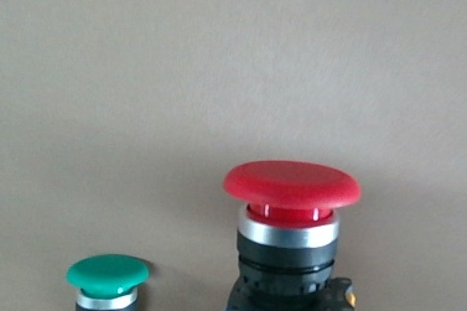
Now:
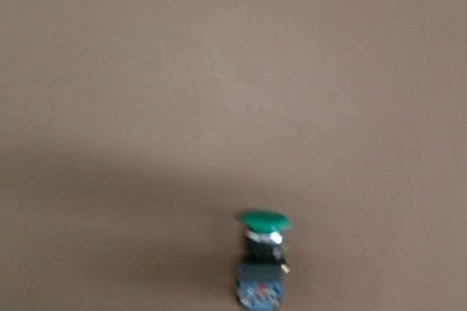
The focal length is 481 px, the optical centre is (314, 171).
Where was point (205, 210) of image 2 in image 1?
[31, 246]
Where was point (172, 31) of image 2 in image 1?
out of view
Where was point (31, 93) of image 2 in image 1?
out of view
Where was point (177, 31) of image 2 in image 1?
out of view
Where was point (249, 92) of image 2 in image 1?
[95, 66]
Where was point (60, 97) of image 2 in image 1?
out of view
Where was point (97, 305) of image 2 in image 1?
out of view
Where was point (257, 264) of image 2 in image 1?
out of view
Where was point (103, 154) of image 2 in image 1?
out of view
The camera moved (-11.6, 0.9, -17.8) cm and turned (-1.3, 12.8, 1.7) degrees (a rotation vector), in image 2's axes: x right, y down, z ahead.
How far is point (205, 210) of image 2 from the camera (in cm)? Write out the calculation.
Match in image 1: (31, 246)
Lens distortion: small
Corrected for the turn = (31, 246) rotated by (1.3, -12.8, -1.7) degrees = (-134, 259)
Parallax in x = -134 - 205 = -339 px
Pixels from centre = -134 - 314 = -448 px
Depth = (focal length × move right - pixels from centre × move ahead) / parallax = (481 × (-11.6) - (-448) × (-17.8)) / (-339) = (-5579.6 - 7974.4) / (-339) = -13554 / (-339) = 40.0 cm
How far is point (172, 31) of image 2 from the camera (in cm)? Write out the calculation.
Match in image 1: out of view, so can't triangulate
Depth ≈ 37.8 cm
